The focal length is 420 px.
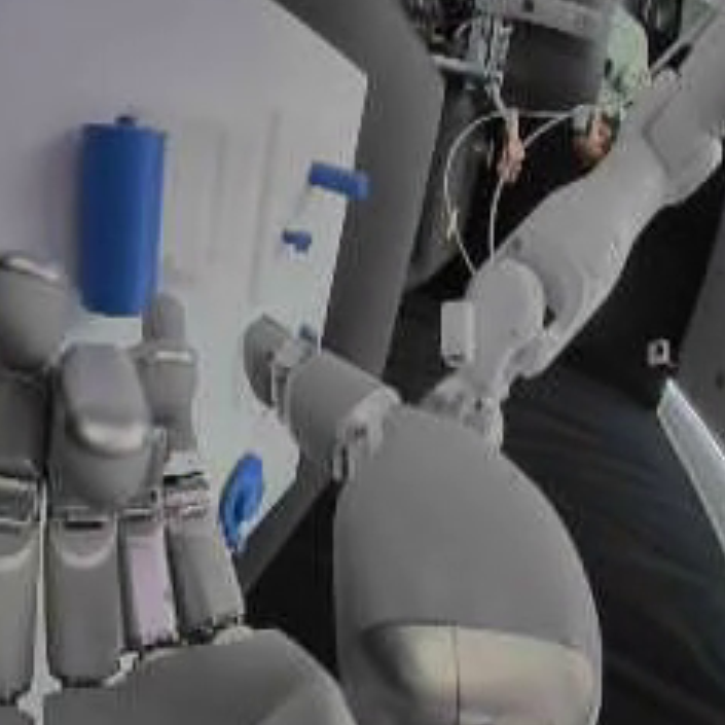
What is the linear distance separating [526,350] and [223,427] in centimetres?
29.5

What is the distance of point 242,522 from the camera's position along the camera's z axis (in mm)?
345

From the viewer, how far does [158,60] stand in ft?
0.487

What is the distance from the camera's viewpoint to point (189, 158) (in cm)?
18.4

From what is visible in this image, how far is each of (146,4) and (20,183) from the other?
0.268 ft

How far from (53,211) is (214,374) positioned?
0.493 ft

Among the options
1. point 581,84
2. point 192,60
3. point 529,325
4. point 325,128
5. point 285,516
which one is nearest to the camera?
point 192,60

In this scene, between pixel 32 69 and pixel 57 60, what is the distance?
0.035 ft

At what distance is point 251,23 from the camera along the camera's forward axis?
7.76 inches

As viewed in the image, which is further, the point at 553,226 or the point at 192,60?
the point at 553,226

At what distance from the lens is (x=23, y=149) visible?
103 millimetres

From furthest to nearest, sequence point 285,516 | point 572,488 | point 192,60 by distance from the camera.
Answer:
point 572,488
point 285,516
point 192,60

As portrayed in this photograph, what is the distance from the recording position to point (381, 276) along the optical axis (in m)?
0.610

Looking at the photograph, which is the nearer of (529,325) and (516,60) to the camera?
(529,325)

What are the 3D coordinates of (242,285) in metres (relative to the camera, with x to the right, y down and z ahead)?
(-0.077, -0.041, 0.263)

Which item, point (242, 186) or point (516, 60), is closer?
point (242, 186)

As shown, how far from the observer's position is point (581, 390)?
2.580 metres

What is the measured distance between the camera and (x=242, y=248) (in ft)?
0.820

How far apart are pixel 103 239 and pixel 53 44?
0.204 ft

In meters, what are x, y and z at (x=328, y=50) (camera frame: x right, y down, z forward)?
(-0.016, -0.189, 0.285)

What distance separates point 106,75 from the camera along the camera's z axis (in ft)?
0.415

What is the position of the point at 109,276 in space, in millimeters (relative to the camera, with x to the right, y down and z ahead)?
(-90, -27, 130)

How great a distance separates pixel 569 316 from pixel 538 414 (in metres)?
1.887
